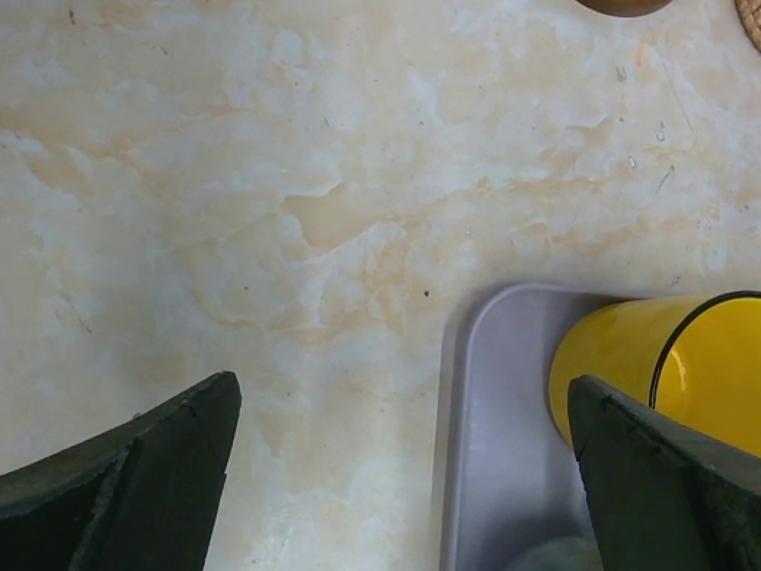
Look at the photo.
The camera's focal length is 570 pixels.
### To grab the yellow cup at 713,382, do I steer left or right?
right

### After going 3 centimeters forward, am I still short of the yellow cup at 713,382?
yes

